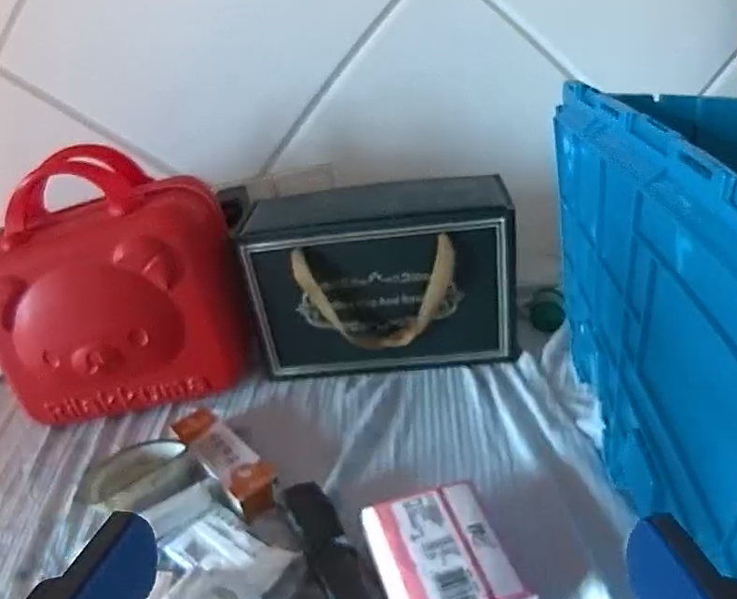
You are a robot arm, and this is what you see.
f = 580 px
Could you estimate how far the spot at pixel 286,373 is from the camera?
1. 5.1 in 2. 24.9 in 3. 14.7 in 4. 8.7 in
2. 24.9 in

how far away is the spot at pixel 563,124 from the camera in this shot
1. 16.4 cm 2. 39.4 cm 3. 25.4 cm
2. 39.4 cm

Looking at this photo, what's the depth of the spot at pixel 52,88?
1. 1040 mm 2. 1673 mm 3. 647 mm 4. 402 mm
3. 647 mm

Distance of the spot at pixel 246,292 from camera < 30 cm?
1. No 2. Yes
1. No

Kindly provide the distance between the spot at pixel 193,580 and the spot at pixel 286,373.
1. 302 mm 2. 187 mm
1. 302 mm

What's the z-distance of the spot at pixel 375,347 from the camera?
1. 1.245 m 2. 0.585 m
2. 0.585 m

